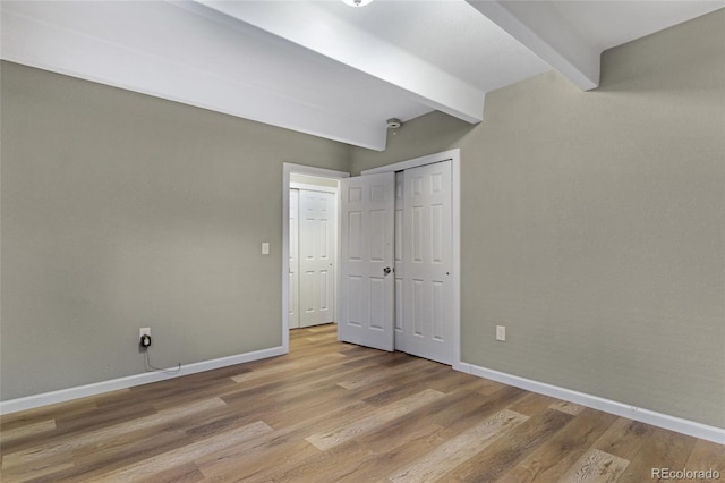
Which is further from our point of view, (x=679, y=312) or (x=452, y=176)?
(x=452, y=176)

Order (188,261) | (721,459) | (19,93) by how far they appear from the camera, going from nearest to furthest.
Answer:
(721,459)
(19,93)
(188,261)

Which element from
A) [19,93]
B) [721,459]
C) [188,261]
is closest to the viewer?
[721,459]

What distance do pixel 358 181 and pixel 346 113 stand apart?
3.01 ft

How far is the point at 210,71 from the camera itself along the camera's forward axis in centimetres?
298

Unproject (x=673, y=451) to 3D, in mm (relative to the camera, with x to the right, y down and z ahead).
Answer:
(1758, 1188, 2092)

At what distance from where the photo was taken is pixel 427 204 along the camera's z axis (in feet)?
12.7

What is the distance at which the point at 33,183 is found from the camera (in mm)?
2693

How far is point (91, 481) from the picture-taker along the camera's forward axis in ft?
6.08

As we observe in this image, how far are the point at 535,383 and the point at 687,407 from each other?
93 centimetres

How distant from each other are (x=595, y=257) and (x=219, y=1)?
9.43ft

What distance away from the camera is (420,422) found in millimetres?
2471

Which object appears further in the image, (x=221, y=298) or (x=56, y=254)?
(x=221, y=298)

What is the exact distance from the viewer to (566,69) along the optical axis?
2465 millimetres

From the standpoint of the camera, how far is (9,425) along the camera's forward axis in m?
2.42

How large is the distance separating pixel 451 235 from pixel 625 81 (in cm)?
177

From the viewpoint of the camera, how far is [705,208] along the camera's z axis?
7.35ft

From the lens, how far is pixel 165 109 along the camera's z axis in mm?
3330

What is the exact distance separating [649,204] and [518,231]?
910mm

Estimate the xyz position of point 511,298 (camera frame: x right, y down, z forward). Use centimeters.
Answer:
(127, 49, 316)

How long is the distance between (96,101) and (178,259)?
1.42 metres

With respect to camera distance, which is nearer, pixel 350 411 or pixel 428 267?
pixel 350 411

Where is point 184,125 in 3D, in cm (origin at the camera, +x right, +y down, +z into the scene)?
(-166, -108, 344)
